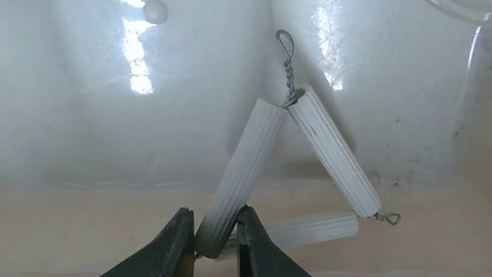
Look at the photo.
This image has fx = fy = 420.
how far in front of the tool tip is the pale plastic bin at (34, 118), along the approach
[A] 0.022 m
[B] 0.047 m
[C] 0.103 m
B
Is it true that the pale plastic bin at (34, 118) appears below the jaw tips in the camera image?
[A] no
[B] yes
A
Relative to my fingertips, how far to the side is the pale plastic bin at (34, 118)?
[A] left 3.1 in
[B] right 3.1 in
A
